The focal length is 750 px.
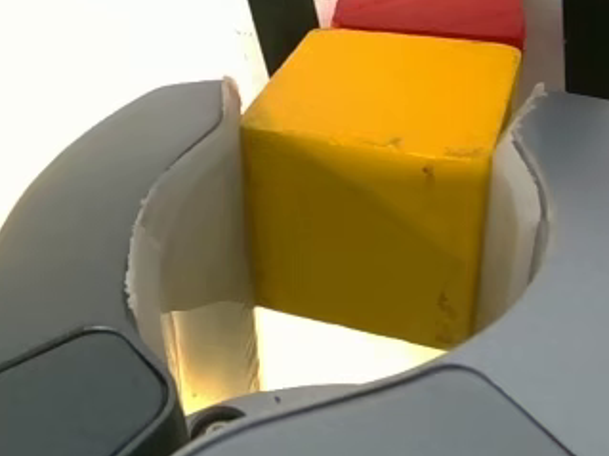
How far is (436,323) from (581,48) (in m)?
0.104

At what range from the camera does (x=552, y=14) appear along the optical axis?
0.611 feet

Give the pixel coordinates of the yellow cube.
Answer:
[377, 178]

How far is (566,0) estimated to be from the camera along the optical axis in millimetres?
183

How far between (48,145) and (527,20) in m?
0.155

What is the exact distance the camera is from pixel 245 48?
207mm

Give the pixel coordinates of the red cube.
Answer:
[430, 0]

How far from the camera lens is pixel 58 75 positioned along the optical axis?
0.225 metres

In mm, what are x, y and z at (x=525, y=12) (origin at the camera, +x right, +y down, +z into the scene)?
(55, -54, 187)

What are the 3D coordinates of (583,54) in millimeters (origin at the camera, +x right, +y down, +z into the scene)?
(71, -44, 192)

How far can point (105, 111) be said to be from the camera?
0.756ft

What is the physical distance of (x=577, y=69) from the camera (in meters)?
0.195

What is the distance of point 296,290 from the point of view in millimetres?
127

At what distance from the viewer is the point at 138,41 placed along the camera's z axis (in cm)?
21.1
